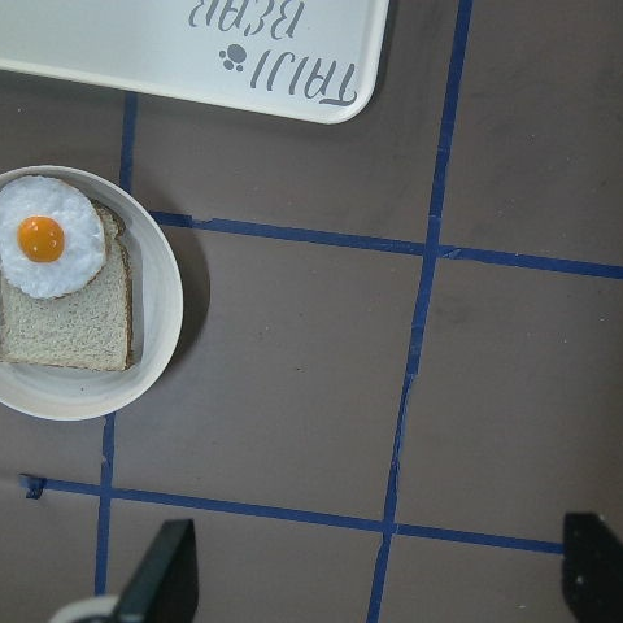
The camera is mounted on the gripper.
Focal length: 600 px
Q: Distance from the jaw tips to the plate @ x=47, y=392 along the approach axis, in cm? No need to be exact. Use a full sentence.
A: The approach-axis offset between the TCP and the plate @ x=47, y=392 is 34 cm.
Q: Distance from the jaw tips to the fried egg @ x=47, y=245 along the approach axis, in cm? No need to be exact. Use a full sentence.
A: The approach-axis offset between the TCP and the fried egg @ x=47, y=245 is 30 cm.
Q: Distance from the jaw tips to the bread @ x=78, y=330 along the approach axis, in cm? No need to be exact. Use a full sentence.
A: The approach-axis offset between the TCP and the bread @ x=78, y=330 is 32 cm.
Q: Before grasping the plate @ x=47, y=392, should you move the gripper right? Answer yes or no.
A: No
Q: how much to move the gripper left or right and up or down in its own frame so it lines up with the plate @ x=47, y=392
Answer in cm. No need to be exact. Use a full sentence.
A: Aligning the claw with the plate @ x=47, y=392 in the gripper's frame takes 25 cm left and 4 cm down.
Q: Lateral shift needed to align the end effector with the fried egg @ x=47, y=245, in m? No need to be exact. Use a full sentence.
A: The lateral move that lines the hand up with the fried egg @ x=47, y=245 is 0.23 m left.
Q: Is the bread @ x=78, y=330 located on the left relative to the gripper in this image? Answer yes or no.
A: Yes
